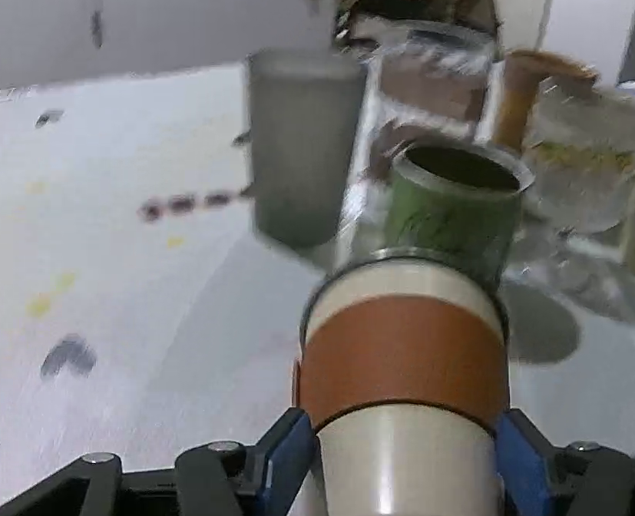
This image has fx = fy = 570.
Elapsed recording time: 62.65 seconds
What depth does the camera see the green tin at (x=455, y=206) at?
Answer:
260 mm
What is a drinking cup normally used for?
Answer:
Holding beverages for drinking
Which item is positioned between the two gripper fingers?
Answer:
A cream cup with a brown band
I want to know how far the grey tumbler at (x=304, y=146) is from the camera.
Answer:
316 mm
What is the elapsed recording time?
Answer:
The elapsed recording time is 62.65 seconds.
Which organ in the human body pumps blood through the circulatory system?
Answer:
The heart
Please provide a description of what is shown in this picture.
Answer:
A gripper with dark fingers is positioned around a cream cup with a brown band, with several other cups and glasses standing behind it on a white surface marked with a heart and coloured spots.
